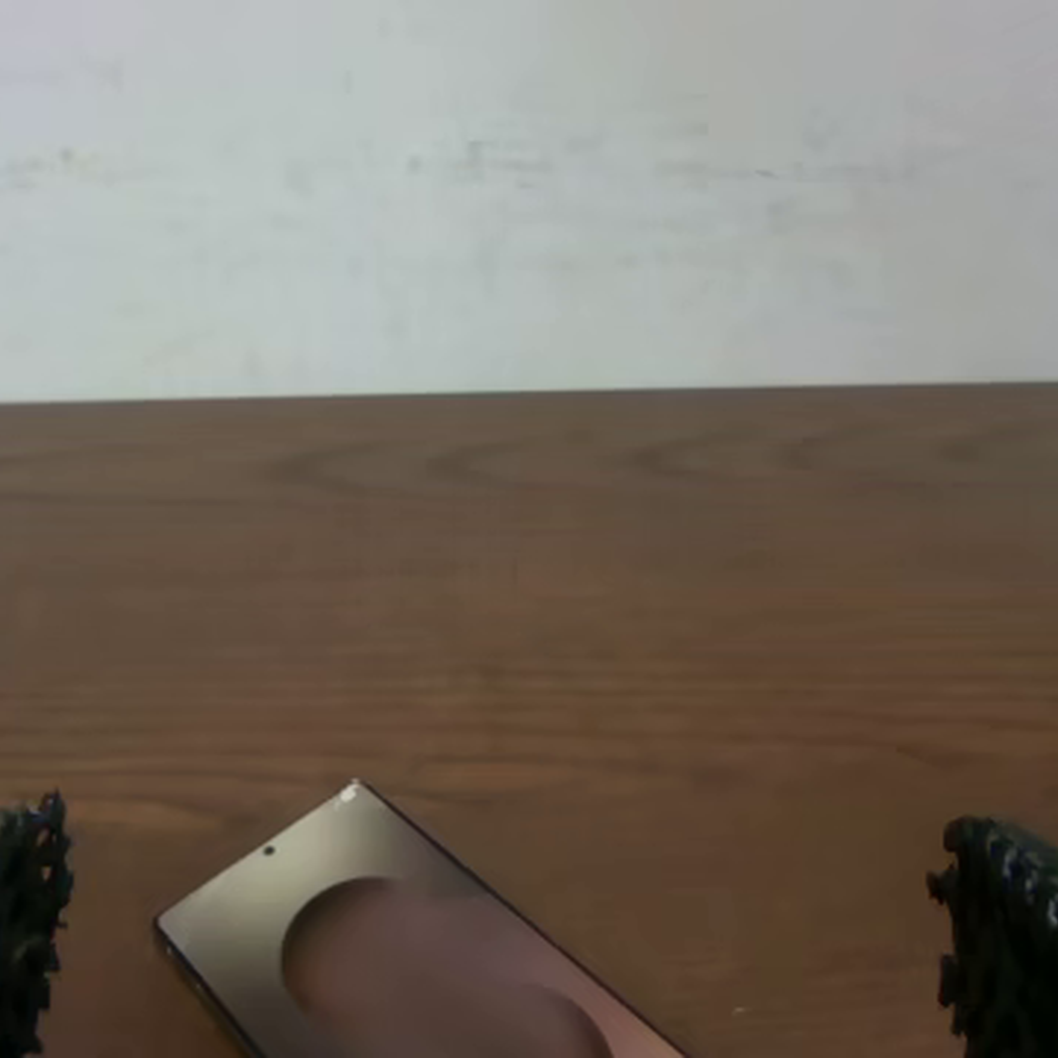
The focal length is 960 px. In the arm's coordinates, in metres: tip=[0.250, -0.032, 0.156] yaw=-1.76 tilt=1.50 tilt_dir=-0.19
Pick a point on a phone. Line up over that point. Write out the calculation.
Phone: at (354, 953)
Spot straight below the gripper: below the picture
Error right in the picture: about -0.040 m
Error up in the picture: about 0.103 m
Picture right, in the arm's axes = (cos(yaw), sin(yaw)) = (cos(-1.76), sin(-1.76)) = (-0.188, -0.982)
Picture up, in the arm's axes = (-sin(yaw), cos(yaw)) = (0.982, -0.188)
Move = error right * picture right + error up * picture up = -0.040 * (-0.188, -0.982) + 0.103 * (0.982, -0.188) = (0.109, 0.020) m
Target = tip + move = (0.250, -0.032) + (0.109, 0.020) = (0.359, -0.012) m
Length of the move = sqrt(0.109^2 + 0.020^2) = 0.111 m
Already lined up (within 0.02 m)? 0.111 >= 0.02, so no
